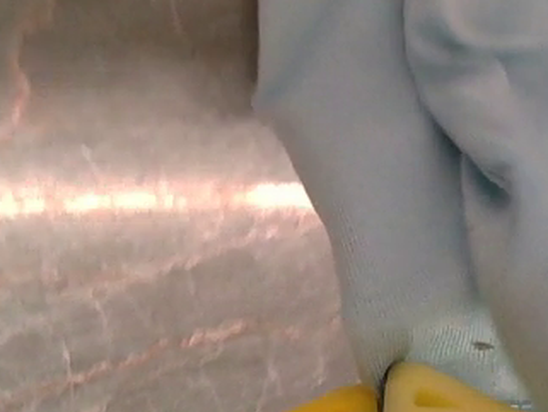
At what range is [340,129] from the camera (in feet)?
0.438

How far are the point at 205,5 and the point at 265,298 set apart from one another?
0.079 meters

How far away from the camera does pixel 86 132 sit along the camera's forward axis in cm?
15.2

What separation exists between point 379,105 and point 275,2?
32 mm

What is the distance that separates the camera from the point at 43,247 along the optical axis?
0.527ft

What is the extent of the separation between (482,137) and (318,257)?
66 mm

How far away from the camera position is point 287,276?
0.602 ft

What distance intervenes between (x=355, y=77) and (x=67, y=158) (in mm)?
65

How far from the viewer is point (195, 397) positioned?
192 millimetres

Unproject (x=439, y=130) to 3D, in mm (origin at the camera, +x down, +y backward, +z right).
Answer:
(-16, -136, 34)

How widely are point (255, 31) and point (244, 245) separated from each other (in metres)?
0.055

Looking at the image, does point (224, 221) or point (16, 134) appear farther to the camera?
point (224, 221)

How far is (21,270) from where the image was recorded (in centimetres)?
16.2

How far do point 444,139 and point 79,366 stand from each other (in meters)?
0.106

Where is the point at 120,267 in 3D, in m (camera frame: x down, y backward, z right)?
(0.014, -0.168, -0.036)

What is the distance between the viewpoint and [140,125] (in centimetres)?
15.5

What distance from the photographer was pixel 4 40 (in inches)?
5.50

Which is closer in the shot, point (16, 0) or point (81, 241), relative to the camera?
point (16, 0)

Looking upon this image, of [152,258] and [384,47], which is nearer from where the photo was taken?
[384,47]

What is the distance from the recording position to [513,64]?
154mm

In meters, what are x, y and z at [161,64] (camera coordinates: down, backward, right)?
(-0.031, -0.150, -0.024)
